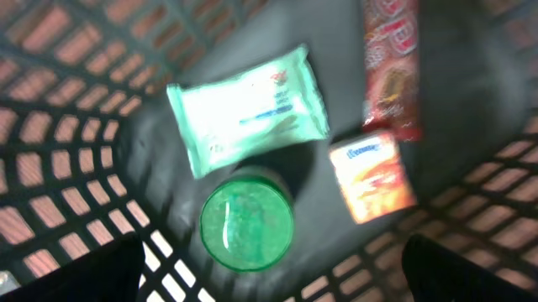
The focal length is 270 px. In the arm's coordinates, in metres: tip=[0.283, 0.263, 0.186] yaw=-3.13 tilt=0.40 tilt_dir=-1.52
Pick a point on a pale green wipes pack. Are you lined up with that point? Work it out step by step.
Pale green wipes pack: at (248, 109)
Spot straight below the gripper: (272, 195)
Offset right in the image: about -0.023 m
Offset up in the image: about 0.061 m
Image right, in the arm's axes = (cos(yaw), sin(yaw)) = (cos(-3.13), sin(-3.13)) = (-1.000, -0.012)
Image up, in the arm's axes = (-sin(yaw), cos(yaw)) = (0.012, -1.000)
Move = offset right * image right + offset up * image up = -0.023 * (-1.000, -0.012) + 0.061 * (0.012, -1.000) = (0.024, -0.061) m
Goal = tip + move = (0.283, 0.263) + (0.024, -0.061) = (0.307, 0.202) m
Length of the move = sqrt(0.024^2 + (-0.061)^2) = 0.066 m
Lined up (within 0.02 m)? 0.066 >= 0.02, so no
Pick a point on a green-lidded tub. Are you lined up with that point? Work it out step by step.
Green-lidded tub: at (246, 226)
Spot straight below the gripper: (272, 195)
Offset right in the image: about -0.017 m
Offset up in the image: about -0.021 m
Image right, in the arm's axes = (cos(yaw), sin(yaw)) = (cos(-3.13), sin(-3.13)) = (-1.000, -0.012)
Image up, in the arm's axes = (-sin(yaw), cos(yaw)) = (0.012, -1.000)
Move = offset right * image right + offset up * image up = -0.017 * (-1.000, -0.012) + (-0.021) * (0.012, -1.000) = (0.017, 0.021) m
Goal = tip + move = (0.283, 0.263) + (0.017, 0.021) = (0.300, 0.284) m
Length of the move = sqrt(0.017^2 + 0.021^2) = 0.027 m
Lined up (within 0.02 m)? 0.027 >= 0.02, so no
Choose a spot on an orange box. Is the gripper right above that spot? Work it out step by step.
Orange box: at (372, 178)
Spot straight below the gripper: (272, 195)
Offset right in the image: about 0.085 m
Offset up in the image: about 0.003 m
Image right, in the arm's axes = (cos(yaw), sin(yaw)) = (cos(-3.13), sin(-3.13)) = (-1.000, -0.012)
Image up, in the arm's axes = (-sin(yaw), cos(yaw)) = (0.012, -1.000)
Move = offset right * image right + offset up * image up = 0.085 * (-1.000, -0.012) + 0.003 * (0.012, -1.000) = (-0.085, -0.004) m
Goal = tip + move = (0.283, 0.263) + (-0.085, -0.004) = (0.198, 0.259) m
Length of the move = sqrt((-0.085)^2 + (-0.004)^2) = 0.085 m
Lined up (within 0.02 m)? 0.085 >= 0.02, so no
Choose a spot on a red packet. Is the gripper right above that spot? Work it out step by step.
Red packet: at (391, 62)
Spot straight below the gripper: (272, 195)
Offset right in the image: about 0.102 m
Offset up in the image: about 0.105 m
Image right, in the arm's axes = (cos(yaw), sin(yaw)) = (cos(-3.13), sin(-3.13)) = (-1.000, -0.012)
Image up, in the arm's axes = (-sin(yaw), cos(yaw)) = (0.012, -1.000)
Move = offset right * image right + offset up * image up = 0.102 * (-1.000, -0.012) + 0.105 * (0.012, -1.000) = (-0.101, -0.106) m
Goal = tip + move = (0.283, 0.263) + (-0.101, -0.106) = (0.182, 0.157) m
Length of the move = sqrt((-0.101)^2 + (-0.106)^2) = 0.146 m
Lined up (within 0.02 m)? 0.146 >= 0.02, so no
